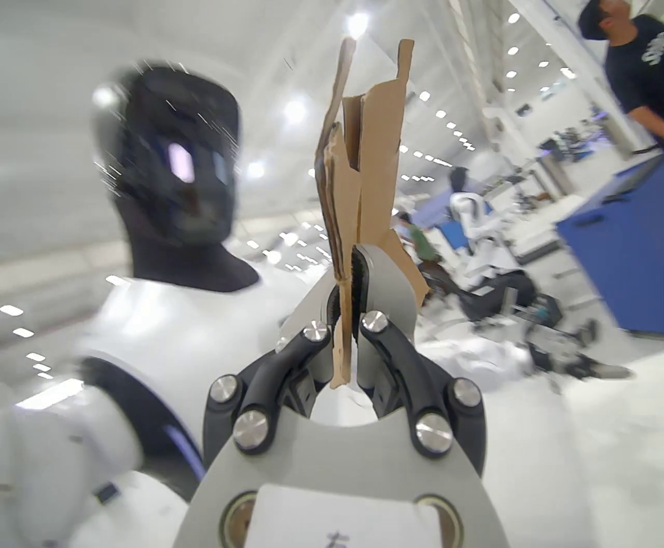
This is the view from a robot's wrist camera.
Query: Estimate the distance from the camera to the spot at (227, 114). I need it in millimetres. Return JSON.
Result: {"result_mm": 319}
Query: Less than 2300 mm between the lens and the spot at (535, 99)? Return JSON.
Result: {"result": false}
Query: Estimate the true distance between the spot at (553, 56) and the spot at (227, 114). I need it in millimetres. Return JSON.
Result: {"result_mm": 7839}
